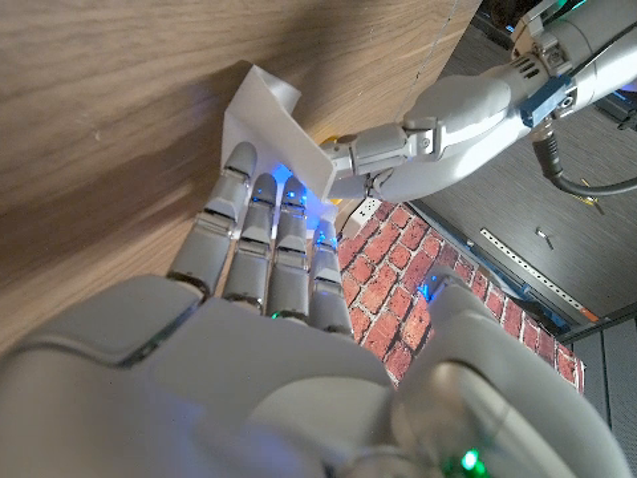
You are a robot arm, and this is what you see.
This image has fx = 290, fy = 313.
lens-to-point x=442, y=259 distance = 100.2 centimetres
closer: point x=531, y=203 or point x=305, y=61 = Point x=305, y=61
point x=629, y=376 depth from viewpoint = 147.0 centimetres
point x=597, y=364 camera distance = 164.2 centimetres
